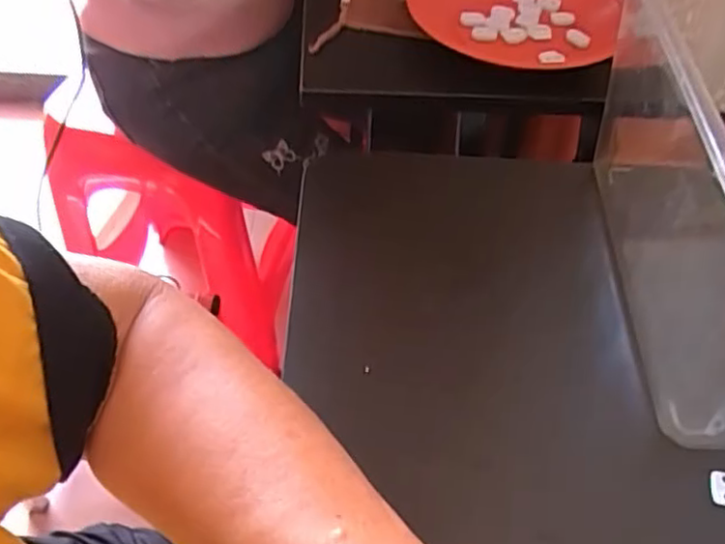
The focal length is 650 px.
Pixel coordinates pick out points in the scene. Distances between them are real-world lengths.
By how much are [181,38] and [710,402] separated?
686 mm

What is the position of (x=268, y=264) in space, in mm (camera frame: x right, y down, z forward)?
(-155, -7, 1125)

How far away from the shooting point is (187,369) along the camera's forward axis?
27.5 cm

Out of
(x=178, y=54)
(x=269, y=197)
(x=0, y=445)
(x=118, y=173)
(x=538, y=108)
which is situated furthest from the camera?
(x=118, y=173)

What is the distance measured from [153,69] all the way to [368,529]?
2.281ft

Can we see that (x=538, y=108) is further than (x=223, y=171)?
No

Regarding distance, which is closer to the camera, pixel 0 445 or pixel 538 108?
pixel 0 445

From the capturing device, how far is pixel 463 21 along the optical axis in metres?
0.62

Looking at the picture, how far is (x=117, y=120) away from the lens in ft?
2.91

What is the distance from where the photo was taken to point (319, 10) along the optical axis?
104.8cm

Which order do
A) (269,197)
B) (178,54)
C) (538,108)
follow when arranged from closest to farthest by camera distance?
(538,108) → (178,54) → (269,197)

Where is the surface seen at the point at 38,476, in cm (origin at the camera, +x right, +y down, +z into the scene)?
(-13.4, 8.6, 27.2)

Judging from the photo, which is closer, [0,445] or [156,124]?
[0,445]

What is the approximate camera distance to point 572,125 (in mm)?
762

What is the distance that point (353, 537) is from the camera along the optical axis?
217 mm

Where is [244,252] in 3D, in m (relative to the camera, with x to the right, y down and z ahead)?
(-0.193, -0.026, 1.115)

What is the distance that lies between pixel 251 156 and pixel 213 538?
0.65 m

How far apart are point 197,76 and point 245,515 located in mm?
663

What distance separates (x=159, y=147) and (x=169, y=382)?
660 mm

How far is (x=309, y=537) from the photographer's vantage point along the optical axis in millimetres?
219

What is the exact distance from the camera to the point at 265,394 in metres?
0.27

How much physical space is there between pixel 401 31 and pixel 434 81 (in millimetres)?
55

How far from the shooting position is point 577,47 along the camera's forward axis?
0.62m
